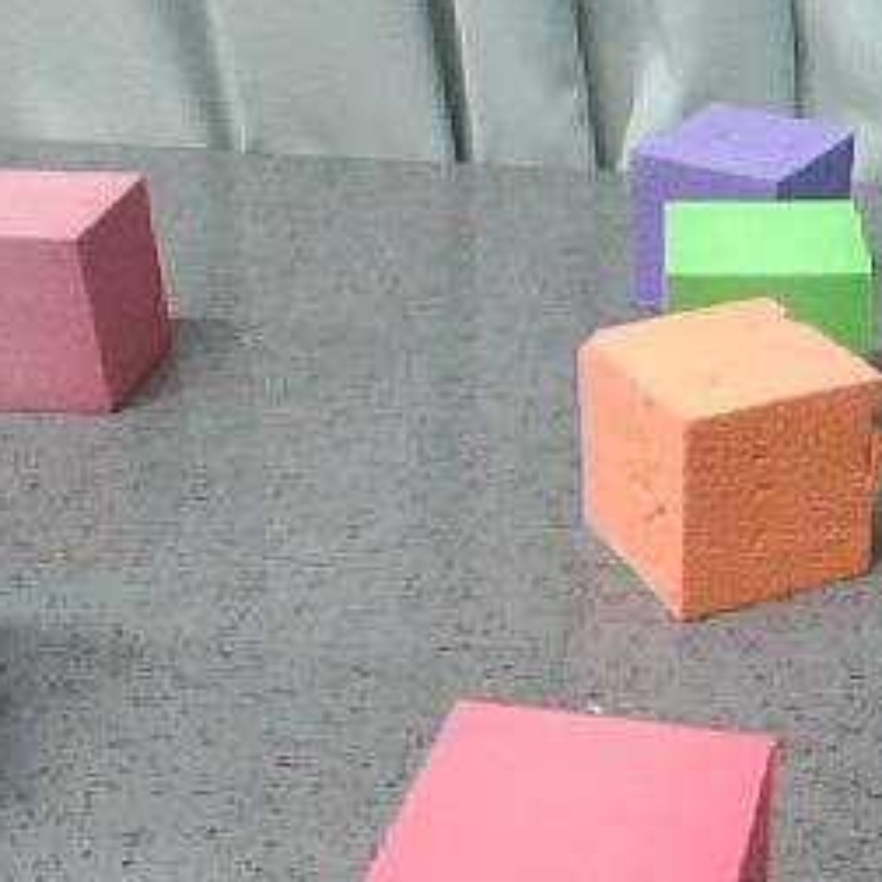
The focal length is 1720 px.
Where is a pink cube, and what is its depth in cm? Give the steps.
Location: (29, 267)
Edges: (35, 173), (35, 407)
Apparent size = 407 - 173 = 234 px
True size: about 7.8 cm
Depth = focal length * true size / apparent size = 1720 * 7.8 / 234 = 57.3 cm
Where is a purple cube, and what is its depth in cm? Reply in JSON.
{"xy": [729, 152], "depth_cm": 60.4}
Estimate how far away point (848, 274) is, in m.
0.512
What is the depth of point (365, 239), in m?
0.705
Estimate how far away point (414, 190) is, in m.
0.753
